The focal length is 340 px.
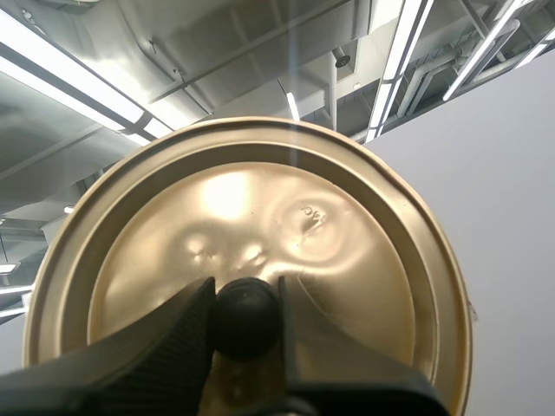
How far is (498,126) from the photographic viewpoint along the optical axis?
0.504 m

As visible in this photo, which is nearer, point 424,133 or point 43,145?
point 424,133

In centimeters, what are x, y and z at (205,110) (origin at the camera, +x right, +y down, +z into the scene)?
(-53.8, -67.0, 233.1)

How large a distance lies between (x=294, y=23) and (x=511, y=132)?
172.7cm

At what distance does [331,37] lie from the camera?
6.894 feet

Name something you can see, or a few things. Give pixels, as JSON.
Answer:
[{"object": "black knob", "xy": [246, 318]}]

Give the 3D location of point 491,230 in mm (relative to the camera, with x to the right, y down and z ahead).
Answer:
(280, 31, 451)

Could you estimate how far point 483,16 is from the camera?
235.6cm

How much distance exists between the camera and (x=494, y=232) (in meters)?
0.447

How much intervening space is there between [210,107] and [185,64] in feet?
1.458

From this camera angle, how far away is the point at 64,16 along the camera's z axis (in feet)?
4.853

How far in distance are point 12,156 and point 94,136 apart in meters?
0.487

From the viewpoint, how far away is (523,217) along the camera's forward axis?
0.442m

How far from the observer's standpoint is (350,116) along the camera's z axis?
11.555 ft

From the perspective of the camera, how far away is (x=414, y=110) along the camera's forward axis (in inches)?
142.97

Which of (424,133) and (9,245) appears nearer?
(424,133)

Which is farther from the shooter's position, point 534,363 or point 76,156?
point 76,156

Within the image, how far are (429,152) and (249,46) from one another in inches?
67.35
